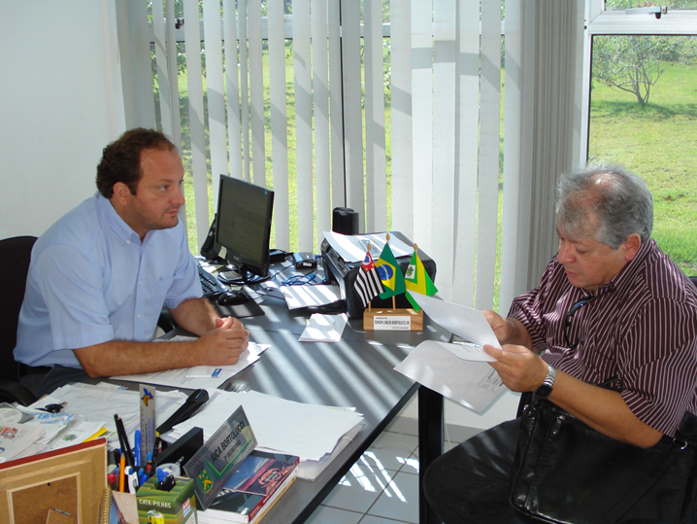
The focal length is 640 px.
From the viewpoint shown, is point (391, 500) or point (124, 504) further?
point (391, 500)

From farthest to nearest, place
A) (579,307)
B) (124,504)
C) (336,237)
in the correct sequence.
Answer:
(336,237)
(579,307)
(124,504)

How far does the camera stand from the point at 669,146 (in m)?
2.64

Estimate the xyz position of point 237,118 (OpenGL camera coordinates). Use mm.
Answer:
(-547, 707, -3180)

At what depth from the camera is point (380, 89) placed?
285cm

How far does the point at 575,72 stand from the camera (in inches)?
100

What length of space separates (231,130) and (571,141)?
1.60 metres

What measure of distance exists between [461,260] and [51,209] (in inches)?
78.1

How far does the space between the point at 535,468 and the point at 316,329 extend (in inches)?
33.2

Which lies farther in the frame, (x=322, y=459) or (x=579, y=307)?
(x=579, y=307)

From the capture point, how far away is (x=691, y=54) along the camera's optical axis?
8.32 ft

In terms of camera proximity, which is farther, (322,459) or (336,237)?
(336,237)

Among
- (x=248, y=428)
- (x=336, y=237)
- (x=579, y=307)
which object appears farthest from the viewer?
(x=336, y=237)

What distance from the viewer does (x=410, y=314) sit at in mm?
2095

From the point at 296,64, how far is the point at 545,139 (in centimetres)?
118

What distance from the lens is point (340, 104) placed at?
2955 millimetres

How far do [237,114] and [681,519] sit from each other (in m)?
2.55

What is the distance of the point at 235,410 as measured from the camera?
138cm

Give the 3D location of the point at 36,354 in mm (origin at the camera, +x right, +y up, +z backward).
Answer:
(-946, -280, -1960)

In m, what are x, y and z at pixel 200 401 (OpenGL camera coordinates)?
(-0.35, -0.33, -1.51)

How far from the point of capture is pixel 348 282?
2.14m

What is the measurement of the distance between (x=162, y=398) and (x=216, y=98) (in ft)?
6.52

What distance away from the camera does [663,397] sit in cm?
140
